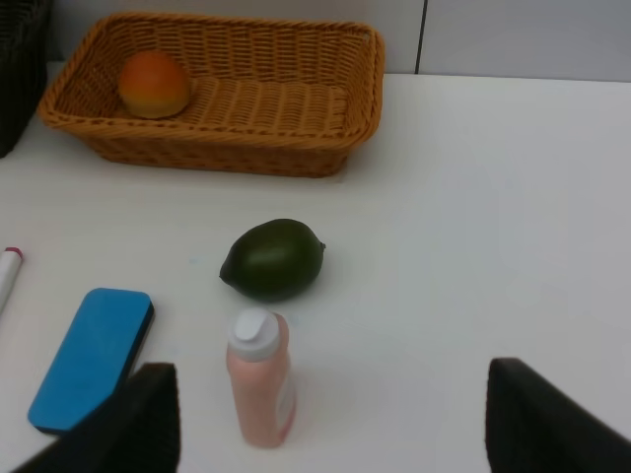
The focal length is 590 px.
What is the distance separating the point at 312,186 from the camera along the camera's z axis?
1.731 feet

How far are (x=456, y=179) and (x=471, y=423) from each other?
0.225 meters

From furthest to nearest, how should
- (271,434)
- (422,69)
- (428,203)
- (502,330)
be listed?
(422,69) > (428,203) > (502,330) > (271,434)

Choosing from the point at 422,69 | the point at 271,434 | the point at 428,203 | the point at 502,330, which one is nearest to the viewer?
the point at 271,434

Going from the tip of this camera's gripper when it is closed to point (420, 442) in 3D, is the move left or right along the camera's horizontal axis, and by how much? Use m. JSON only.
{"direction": "right", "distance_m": 0.063}

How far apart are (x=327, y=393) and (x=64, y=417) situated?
1.034 ft

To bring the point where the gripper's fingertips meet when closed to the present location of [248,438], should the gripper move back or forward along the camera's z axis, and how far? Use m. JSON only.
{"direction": "forward", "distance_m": 0.251}

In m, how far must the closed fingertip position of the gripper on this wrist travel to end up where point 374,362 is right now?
0.304

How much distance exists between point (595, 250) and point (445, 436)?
20.6cm

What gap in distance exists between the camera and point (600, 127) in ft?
1.882

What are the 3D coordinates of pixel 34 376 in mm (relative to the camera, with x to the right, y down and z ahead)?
(-192, 94, 412)

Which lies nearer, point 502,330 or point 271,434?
point 271,434

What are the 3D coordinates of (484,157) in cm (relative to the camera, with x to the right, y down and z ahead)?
(15.7, -7.7, 54.9)

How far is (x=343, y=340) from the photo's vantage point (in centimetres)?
42.7

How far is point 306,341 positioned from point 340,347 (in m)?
0.025

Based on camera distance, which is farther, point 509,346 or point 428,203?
point 428,203

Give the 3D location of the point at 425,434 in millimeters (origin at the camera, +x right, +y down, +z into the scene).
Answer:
(72, 124, 384)

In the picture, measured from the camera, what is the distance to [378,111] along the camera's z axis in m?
0.489

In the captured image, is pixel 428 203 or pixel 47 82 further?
pixel 47 82

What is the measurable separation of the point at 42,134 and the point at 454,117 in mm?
398

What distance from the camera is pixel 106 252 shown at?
1.579 ft

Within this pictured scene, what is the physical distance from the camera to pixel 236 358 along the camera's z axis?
1.010 feet

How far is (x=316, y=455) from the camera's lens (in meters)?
0.376

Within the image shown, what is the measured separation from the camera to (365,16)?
58.7 centimetres

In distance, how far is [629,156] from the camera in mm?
548

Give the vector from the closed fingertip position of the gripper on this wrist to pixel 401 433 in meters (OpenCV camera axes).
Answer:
(0.052, 0.093, 0.265)
